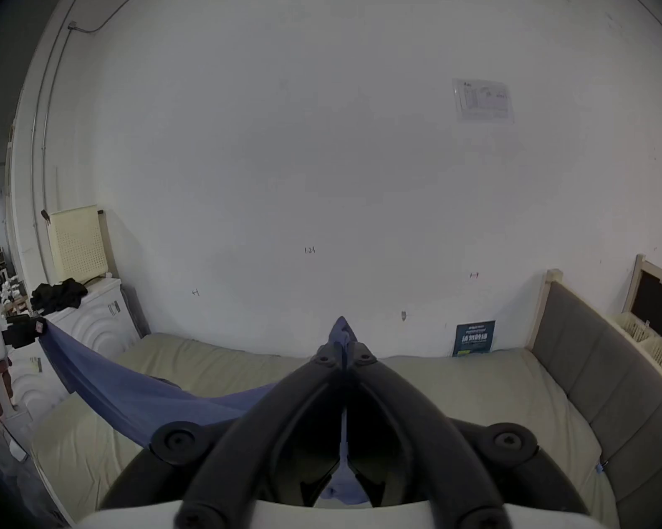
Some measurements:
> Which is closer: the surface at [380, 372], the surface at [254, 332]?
The surface at [380, 372].
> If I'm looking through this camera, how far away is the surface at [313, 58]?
0.630 metres.
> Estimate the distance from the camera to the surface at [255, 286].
0.972 metres.
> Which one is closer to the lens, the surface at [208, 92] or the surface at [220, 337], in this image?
The surface at [208, 92].
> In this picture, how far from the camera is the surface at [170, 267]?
1.066 metres.
